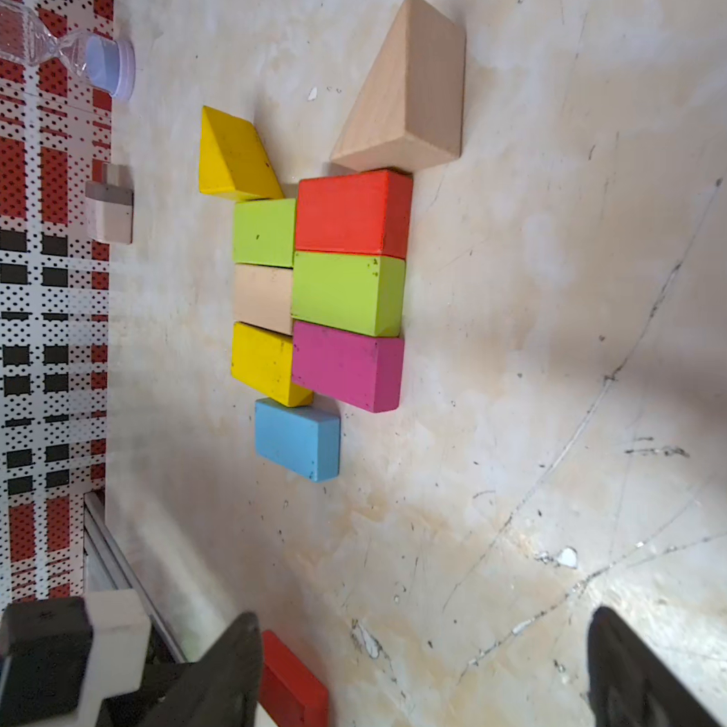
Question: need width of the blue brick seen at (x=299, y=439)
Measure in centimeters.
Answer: 3.1 cm.

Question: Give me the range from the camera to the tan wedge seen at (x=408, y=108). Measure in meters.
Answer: 0.149 m.

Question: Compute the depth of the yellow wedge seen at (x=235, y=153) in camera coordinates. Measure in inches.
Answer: 9.5 in.

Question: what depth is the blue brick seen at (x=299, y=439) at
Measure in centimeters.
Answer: 22.8 cm.

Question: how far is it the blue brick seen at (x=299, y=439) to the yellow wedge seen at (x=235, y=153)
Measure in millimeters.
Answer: 142 mm.

